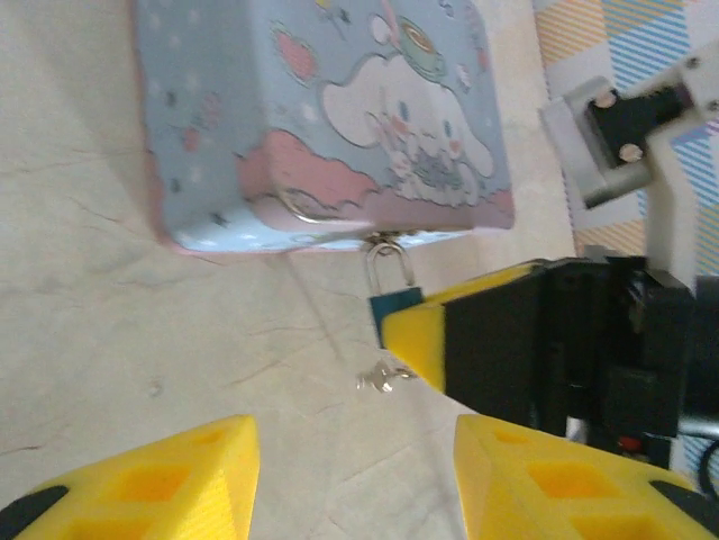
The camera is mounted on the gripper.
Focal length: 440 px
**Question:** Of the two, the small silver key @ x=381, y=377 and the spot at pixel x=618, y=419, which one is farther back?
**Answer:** The small silver key @ x=381, y=377.

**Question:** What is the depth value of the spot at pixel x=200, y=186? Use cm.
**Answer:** About 14.4 centimeters.

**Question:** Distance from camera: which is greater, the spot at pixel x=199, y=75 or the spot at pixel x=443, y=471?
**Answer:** The spot at pixel x=443, y=471.

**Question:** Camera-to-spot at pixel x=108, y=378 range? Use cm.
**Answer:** About 14.8 centimeters.

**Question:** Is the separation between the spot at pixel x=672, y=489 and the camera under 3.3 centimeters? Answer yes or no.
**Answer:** No.

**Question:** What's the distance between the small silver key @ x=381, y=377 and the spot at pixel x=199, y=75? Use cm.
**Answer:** About 17.2 centimeters.

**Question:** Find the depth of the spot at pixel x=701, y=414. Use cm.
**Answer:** About 13.1 centimeters.

